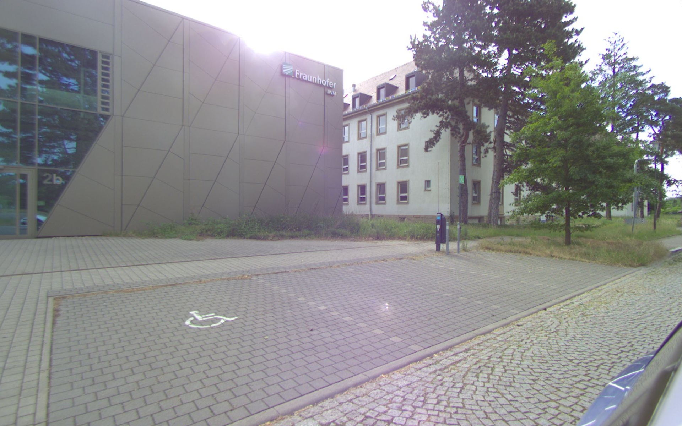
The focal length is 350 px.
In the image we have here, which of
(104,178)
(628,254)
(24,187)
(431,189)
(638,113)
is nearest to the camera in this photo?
(628,254)

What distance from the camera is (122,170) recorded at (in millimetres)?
15046

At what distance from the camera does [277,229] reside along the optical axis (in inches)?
636

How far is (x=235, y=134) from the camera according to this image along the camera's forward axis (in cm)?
1811

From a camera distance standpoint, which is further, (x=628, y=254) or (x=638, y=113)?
(x=638, y=113)

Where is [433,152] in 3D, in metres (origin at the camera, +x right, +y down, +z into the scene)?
(8.62, -4.83, 31.19)

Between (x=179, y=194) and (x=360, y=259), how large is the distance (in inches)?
405

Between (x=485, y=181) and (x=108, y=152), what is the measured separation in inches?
1178

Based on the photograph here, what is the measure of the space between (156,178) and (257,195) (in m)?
4.93

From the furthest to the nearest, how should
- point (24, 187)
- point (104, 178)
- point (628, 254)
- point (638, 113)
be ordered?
1. point (638, 113)
2. point (104, 178)
3. point (24, 187)
4. point (628, 254)

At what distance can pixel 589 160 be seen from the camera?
13.9 m

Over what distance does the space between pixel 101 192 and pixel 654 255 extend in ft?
66.4

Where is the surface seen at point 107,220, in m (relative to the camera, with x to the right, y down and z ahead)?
(-9.53, 0.46, 14.67)

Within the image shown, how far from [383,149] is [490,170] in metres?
10.9

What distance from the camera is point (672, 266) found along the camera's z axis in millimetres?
10317

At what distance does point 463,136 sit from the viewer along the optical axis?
25.7 meters

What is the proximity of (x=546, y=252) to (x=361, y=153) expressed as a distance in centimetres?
3156

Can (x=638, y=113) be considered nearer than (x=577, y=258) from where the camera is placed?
No

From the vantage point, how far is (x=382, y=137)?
119 ft

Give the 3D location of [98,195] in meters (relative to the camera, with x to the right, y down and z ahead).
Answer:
(-9.79, -0.52, 14.48)

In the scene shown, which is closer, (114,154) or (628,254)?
(628,254)

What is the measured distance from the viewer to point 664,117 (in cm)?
5022

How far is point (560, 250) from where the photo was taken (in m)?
12.4
